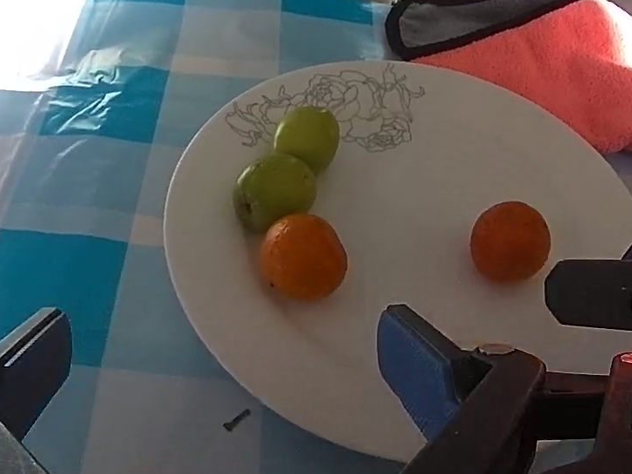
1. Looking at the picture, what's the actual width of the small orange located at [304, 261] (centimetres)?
Roughly 3.2 centimetres.
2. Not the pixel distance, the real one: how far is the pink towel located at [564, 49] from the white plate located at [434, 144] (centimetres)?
Roughly 11.5 centimetres.
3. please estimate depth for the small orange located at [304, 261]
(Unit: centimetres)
Roughly 22.0 centimetres.
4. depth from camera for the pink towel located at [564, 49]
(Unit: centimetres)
Roughly 32.9 centimetres.
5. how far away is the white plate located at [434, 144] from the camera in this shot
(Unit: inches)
Roughly 11.5 inches.
